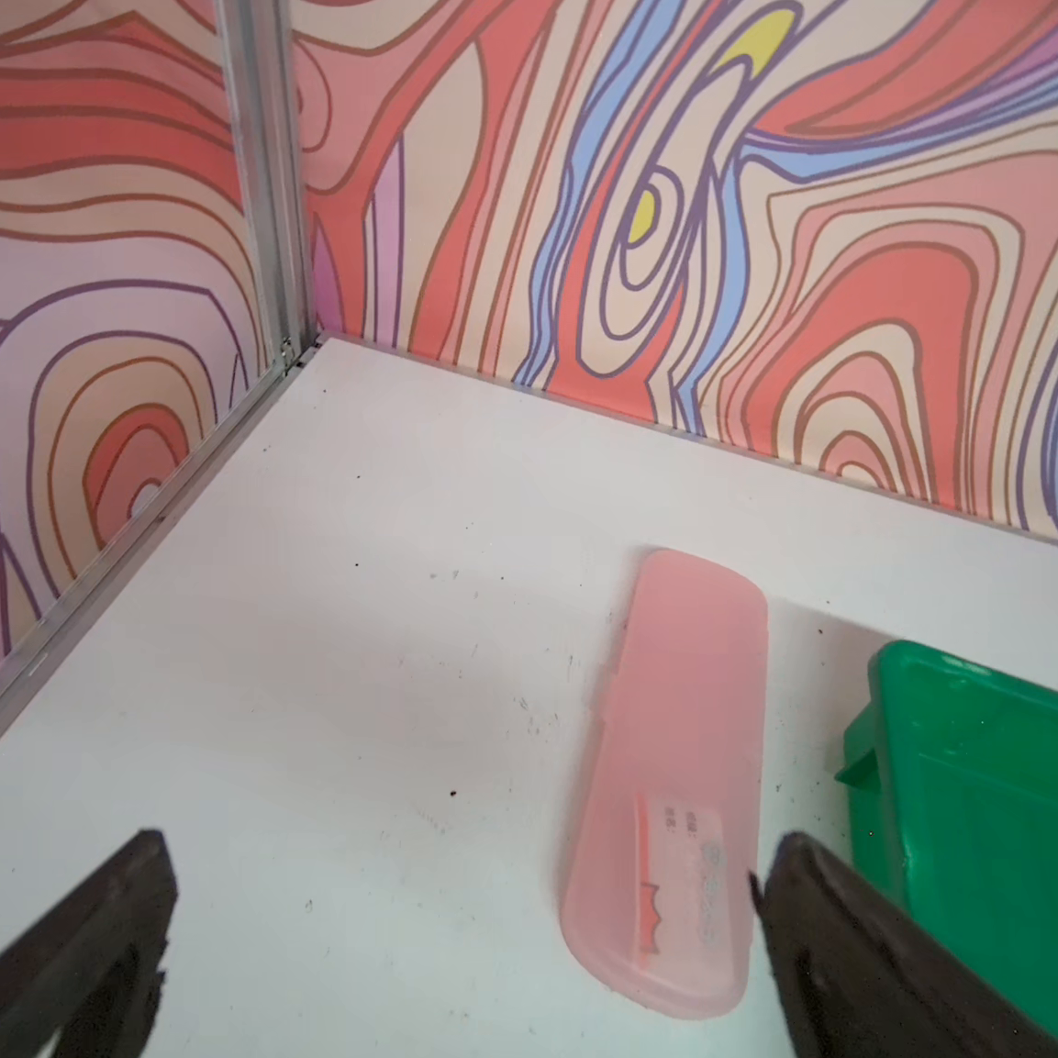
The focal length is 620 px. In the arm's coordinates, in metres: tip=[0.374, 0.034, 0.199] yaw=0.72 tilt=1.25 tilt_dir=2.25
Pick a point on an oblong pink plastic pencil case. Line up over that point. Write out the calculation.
Oblong pink plastic pencil case: at (681, 770)
Going straight down, the gripper lands at: (412, 1045)
Gap right in the image ≈ 0.119 m
Gap up in the image ≈ 0.094 m
Image right, in the arm's axes = (cos(yaw), sin(yaw)) = (cos(0.72), sin(0.72)) = (0.752, 0.659)
Image up, in the arm's axes = (-sin(yaw), cos(yaw)) = (-0.659, 0.752)
Move = gap right · image right + gap up · image up = 0.119 · (0.752, 0.659) + 0.094 · (-0.659, 0.752) = (0.028, 0.149) m
New position = tip + move = (0.374, 0.034) + (0.028, 0.149) = (0.402, 0.183) m
Length of the move = √(0.028² + 0.149²) = 0.152 m
Lined up already (within 0.02 m)? 0.152 ≥ 0.02, so no
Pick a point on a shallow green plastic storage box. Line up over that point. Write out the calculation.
Shallow green plastic storage box: at (884, 701)
Going straight down, the gripper lands at: (412, 1045)
Gap right in the image ≈ 0.200 m
Gap up in the image ≈ 0.107 m
Image right, in the arm's axes = (cos(yaw), sin(yaw)) = (cos(0.72), sin(0.72)) = (0.752, 0.659)
Image up, in the arm's axes = (-sin(yaw), cos(yaw)) = (-0.659, 0.752)
Move = gap right · image right + gap up · image up = 0.200 · (0.752, 0.659) + 0.107 · (-0.659, 0.752) = (0.080, 0.212) m
New position = tip + move = (0.374, 0.034) + (0.080, 0.212) = (0.454, 0.246) m
Length of the move = √(0.080² + 0.212²) = 0.227 m
Lined up already (within 0.02 m)? 0.227 ≥ 0.02, so no
